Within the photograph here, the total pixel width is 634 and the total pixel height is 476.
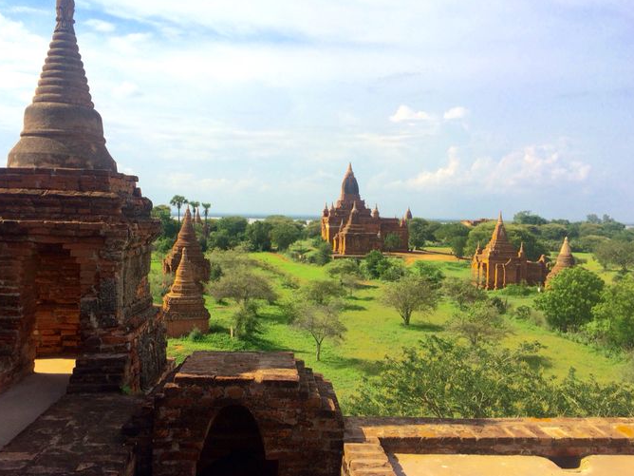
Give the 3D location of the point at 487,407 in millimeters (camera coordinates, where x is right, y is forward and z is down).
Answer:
(3207, 10192, 3181)

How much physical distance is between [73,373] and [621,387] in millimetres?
12823

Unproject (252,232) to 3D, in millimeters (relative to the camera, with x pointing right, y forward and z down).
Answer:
(-7119, 59330, -629)

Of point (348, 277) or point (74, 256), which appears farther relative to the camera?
point (348, 277)

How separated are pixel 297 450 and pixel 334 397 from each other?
54 centimetres

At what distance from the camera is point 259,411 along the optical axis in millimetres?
4054

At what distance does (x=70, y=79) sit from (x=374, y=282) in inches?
1242

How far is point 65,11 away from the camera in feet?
20.8

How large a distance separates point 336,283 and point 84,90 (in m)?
23.8

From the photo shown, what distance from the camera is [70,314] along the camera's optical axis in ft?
22.9

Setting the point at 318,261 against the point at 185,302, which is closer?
the point at 185,302

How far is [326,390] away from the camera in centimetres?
459

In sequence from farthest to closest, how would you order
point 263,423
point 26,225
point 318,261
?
point 318,261 > point 26,225 > point 263,423

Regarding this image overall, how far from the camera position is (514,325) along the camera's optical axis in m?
24.3

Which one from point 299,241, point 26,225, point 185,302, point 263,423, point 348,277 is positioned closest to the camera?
point 263,423

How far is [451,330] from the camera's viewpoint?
67.0 ft

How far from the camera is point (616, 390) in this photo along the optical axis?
10.7 meters

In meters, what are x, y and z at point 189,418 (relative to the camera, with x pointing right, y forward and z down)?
(-0.96, 4.03, 1.35)

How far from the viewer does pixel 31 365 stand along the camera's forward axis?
5973mm

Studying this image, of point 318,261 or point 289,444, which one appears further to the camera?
point 318,261

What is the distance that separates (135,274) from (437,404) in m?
6.80

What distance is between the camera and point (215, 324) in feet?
69.6

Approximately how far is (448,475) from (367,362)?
44.9 ft
